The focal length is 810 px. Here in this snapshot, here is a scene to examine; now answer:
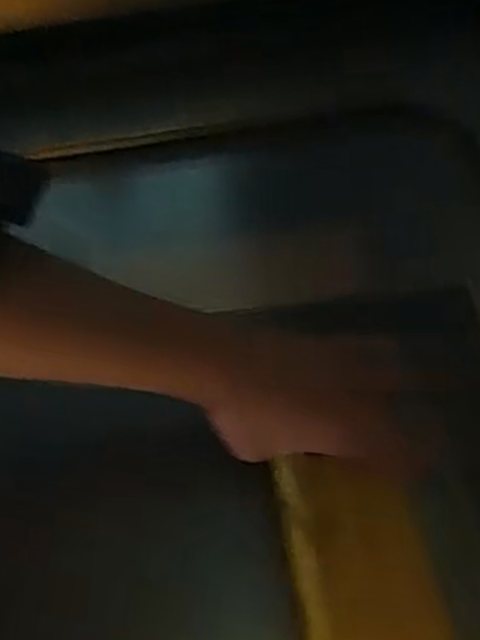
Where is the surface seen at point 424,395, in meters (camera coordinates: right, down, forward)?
(0.122, 0.051, 0.555)

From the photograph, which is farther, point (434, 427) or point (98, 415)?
point (98, 415)

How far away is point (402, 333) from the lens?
0.566 m

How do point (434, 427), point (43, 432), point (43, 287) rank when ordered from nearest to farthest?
point (43, 287) < point (434, 427) < point (43, 432)

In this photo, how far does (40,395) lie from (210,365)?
9.58 inches

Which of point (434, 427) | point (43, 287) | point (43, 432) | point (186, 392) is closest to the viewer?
point (43, 287)

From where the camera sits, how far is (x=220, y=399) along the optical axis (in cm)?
51.5

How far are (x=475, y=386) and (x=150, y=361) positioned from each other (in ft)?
0.732

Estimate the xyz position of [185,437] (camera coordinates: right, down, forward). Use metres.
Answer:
(-0.048, 0.103, 0.701)

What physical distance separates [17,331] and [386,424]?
0.253 m

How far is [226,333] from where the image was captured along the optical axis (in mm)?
525

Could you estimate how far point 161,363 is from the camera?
48.7 centimetres

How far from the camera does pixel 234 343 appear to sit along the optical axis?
1.729ft

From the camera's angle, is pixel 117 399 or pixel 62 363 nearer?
pixel 62 363

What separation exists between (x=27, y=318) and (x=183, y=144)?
304 mm

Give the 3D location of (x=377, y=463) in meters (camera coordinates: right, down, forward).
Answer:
(0.090, 0.095, 0.543)

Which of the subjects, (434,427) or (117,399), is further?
(117,399)

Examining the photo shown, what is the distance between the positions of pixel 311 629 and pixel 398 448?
0.130 metres

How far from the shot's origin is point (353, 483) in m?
0.538

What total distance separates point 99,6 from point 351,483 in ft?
1.357

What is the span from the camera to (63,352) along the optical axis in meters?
0.459

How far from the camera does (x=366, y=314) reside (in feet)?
1.885

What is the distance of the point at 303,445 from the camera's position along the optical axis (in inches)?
21.16
